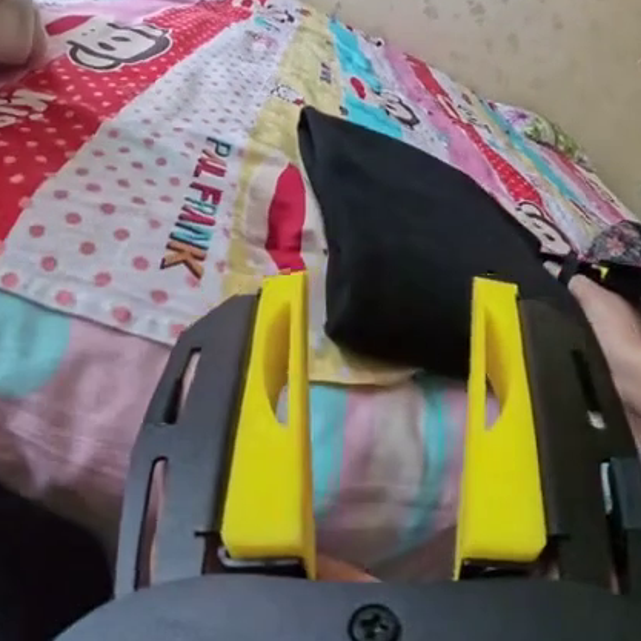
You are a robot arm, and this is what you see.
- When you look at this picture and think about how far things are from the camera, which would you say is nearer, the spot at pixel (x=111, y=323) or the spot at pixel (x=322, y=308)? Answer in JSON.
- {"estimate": "spot at pixel (x=111, y=323)"}
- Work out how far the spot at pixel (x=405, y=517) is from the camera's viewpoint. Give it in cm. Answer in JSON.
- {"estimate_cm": 24.4}
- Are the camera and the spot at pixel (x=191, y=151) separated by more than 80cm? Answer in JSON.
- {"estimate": false}
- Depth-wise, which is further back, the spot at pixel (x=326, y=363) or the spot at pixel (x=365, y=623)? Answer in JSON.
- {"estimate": "spot at pixel (x=326, y=363)"}
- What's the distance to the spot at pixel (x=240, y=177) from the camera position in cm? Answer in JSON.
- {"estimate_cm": 33.6}
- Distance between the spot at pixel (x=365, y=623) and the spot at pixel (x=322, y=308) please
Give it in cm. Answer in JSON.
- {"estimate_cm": 22.5}
